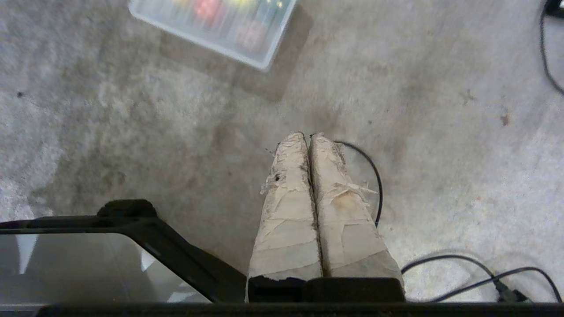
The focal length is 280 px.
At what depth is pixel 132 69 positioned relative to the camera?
573mm

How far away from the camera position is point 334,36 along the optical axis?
545mm

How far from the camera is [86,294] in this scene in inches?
13.26

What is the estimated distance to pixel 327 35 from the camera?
546mm

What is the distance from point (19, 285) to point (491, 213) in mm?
745

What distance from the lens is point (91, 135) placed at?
1.913 feet

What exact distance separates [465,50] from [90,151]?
77.3 cm

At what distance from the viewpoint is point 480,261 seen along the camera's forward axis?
1.777 ft

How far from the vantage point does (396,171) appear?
543mm

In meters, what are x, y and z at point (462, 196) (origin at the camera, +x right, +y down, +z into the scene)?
(0.344, 0.069, 0.538)

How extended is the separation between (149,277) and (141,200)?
0.778 ft

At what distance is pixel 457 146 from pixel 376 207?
0.192 m

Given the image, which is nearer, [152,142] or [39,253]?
[39,253]

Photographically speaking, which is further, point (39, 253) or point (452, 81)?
point (452, 81)

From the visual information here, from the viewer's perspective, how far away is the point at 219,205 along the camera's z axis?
1.872 feet

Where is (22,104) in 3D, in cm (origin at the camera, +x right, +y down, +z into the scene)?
(-54.8, -11.8, 59.0)

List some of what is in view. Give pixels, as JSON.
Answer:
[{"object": "clear box", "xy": [194, 38]}]

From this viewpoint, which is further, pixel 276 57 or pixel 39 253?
pixel 276 57
